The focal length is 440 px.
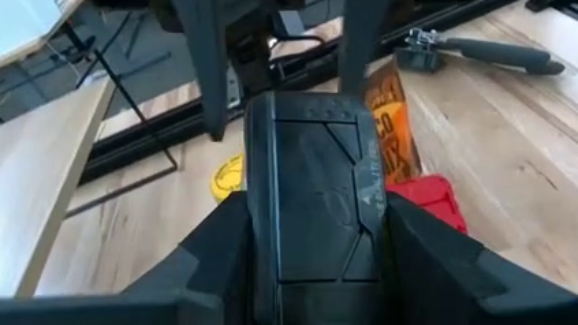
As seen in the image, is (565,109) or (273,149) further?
(565,109)

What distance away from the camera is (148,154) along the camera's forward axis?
62.5 cm

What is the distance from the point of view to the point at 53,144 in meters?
0.396

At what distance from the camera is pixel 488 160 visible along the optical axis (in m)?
0.384

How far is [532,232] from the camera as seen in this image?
32.0 cm

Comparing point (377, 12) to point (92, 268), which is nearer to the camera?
point (377, 12)

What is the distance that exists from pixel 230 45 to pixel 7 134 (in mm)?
266

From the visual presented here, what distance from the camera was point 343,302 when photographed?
8.5cm

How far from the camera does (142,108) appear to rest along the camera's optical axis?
76.5 centimetres

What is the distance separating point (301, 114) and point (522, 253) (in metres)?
0.273

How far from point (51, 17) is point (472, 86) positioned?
219.2cm

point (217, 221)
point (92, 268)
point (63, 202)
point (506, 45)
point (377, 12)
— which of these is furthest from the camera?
point (92, 268)

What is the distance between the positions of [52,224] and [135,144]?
13.41 inches

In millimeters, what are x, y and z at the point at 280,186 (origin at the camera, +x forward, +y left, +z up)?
(94, 2, -5)

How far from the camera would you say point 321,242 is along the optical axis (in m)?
0.089

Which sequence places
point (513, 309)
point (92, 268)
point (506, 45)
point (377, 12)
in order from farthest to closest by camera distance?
point (92, 268) → point (506, 45) → point (377, 12) → point (513, 309)

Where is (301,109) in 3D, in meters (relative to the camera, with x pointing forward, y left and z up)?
(0.104, -0.003, 0.012)

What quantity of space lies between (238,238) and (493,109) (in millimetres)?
410

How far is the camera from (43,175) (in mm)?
355

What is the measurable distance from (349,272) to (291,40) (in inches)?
24.80

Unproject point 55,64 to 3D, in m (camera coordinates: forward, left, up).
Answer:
(4.016, 2.162, 0.905)

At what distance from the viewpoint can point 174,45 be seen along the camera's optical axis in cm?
363.1

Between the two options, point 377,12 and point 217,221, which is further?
point 377,12
